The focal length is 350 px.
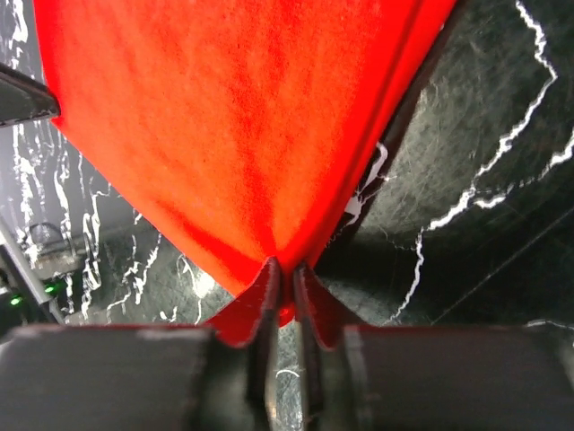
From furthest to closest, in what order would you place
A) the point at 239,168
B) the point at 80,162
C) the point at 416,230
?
1. the point at 80,162
2. the point at 239,168
3. the point at 416,230

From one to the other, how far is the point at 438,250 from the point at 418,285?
15 millimetres

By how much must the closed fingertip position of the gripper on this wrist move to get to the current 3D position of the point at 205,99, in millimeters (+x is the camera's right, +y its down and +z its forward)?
(-36, -72, 5)

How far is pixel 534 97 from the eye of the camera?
90mm

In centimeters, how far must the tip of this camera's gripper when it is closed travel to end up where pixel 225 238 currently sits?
3.8

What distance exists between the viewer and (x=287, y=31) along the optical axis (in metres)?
0.12

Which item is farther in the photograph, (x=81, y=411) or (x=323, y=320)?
(x=323, y=320)

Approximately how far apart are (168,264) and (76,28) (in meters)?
0.15

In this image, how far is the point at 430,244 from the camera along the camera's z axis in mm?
116

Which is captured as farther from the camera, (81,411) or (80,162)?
(80,162)

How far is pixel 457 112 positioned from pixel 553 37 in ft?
0.09

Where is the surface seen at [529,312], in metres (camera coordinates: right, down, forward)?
(0.071, 0.028, 0.103)

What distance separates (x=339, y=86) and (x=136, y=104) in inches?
4.93

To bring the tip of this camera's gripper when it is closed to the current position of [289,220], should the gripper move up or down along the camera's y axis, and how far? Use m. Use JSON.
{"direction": "up", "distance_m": 0.019}

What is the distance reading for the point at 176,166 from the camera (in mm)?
181

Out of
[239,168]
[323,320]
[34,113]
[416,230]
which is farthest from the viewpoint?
[34,113]

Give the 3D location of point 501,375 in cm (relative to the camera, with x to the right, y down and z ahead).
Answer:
(1.9, 1.4, 3.1)

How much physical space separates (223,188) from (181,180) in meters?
0.03

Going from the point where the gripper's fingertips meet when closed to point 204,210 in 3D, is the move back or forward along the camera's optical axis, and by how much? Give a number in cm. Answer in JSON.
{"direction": "forward", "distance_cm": 2.6}

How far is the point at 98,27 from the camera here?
190 mm

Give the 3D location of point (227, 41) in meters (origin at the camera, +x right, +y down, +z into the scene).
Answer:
(-0.025, -0.070, 0.137)

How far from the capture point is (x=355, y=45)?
0.11 metres

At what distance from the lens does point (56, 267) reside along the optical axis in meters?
0.37

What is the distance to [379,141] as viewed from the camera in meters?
0.12

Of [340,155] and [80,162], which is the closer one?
[340,155]

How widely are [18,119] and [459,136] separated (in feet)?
0.87

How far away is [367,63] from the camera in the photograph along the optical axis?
0.349ft
